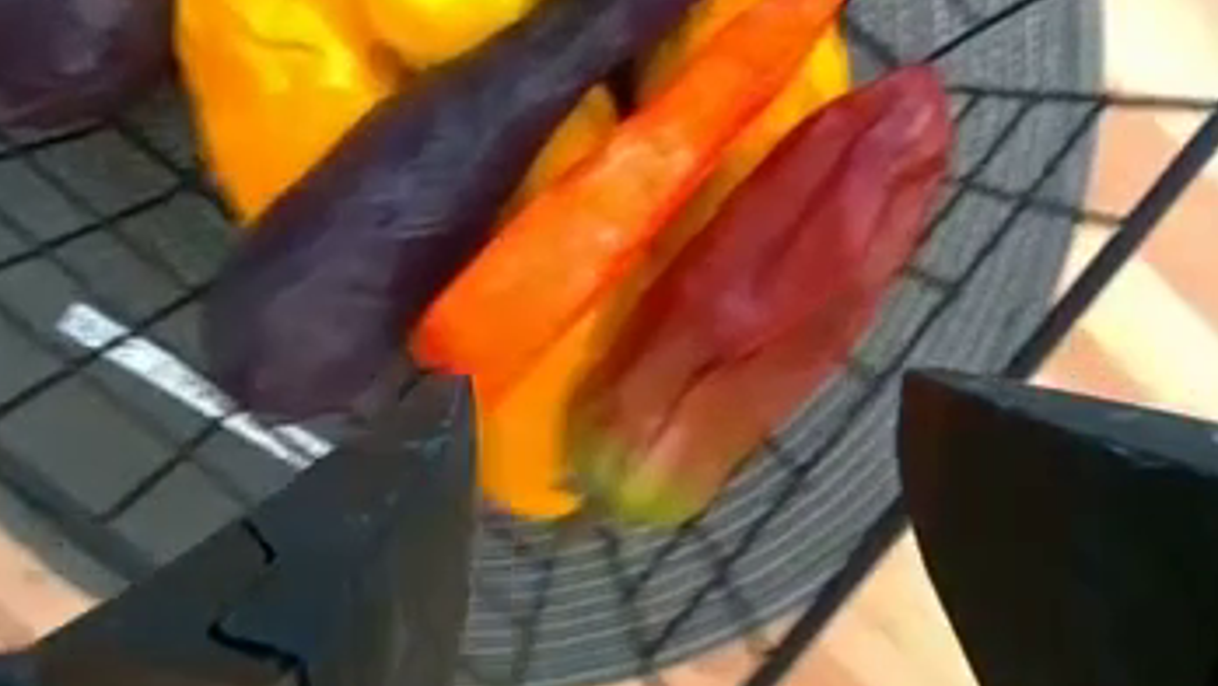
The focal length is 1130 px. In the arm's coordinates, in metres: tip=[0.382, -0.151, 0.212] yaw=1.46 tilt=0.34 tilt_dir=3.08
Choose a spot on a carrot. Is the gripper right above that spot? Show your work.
Carrot: at (561, 253)
Going straight down, the gripper lands at: (643, 293)
Error right in the image: about -0.018 m
Error up in the image: about 0.010 m
Image right, in the arm's axes = (cos(yaw), sin(yaw)) = (cos(1.46), sin(1.46)) = (0.111, 0.994)
Image up, in the arm's axes = (-sin(yaw), cos(yaw)) = (-0.994, 0.111)
Move = error right * image right + error up * image up = -0.018 * (0.111, 0.994) + 0.010 * (-0.994, 0.111) = (-0.012, -0.017) m
Goal = tip + move = (0.382, -0.151) + (-0.012, -0.017) = (0.370, -0.168) m
Distance to move = sqrt((-0.012)^2 + (-0.017)^2) = 0.021 m
Lined up (within 0.02 m)? 0.021 >= 0.02, so no
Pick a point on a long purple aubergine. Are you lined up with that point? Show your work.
Long purple aubergine: at (369, 236)
Going straight down, the gripper lands at: (643, 293)
Error right in the image: about -0.059 m
Error up in the image: about 0.014 m
Image right, in the arm's axes = (cos(yaw), sin(yaw)) = (cos(1.46), sin(1.46)) = (0.111, 0.994)
Image up, in the arm's axes = (-sin(yaw), cos(yaw)) = (-0.994, 0.111)
Move = error right * image right + error up * image up = -0.059 * (0.111, 0.994) + 0.014 * (-0.994, 0.111) = (-0.020, -0.057) m
Goal = tip + move = (0.382, -0.151) + (-0.020, -0.057) = (0.362, -0.208) m
Distance to move = sqrt((-0.020)^2 + (-0.057)^2) = 0.060 m
Lined up (within 0.02 m)? 0.060 >= 0.02, so no
